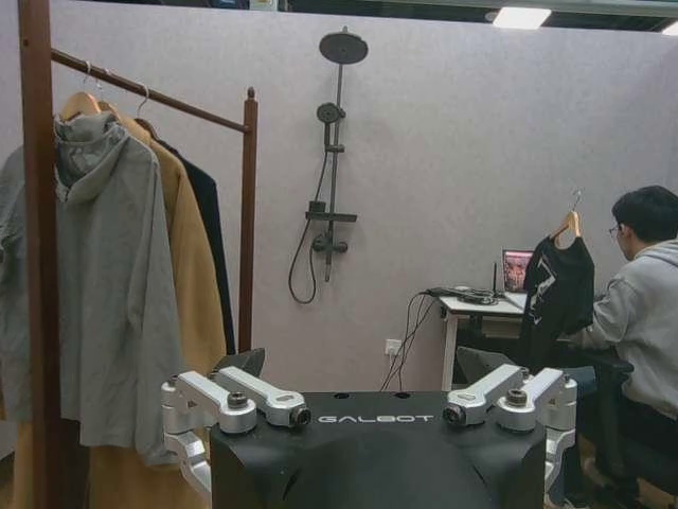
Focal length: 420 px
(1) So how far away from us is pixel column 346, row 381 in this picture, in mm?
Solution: Approx. 2443 millimeters
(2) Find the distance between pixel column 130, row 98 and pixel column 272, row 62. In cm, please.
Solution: Approx. 80.8 centimeters
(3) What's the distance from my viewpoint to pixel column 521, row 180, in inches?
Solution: Approx. 90.8 inches
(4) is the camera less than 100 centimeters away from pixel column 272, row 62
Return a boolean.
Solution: False
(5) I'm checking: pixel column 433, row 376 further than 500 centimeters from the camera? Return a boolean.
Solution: False
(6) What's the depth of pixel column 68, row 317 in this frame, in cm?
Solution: Approx. 91.6 centimeters
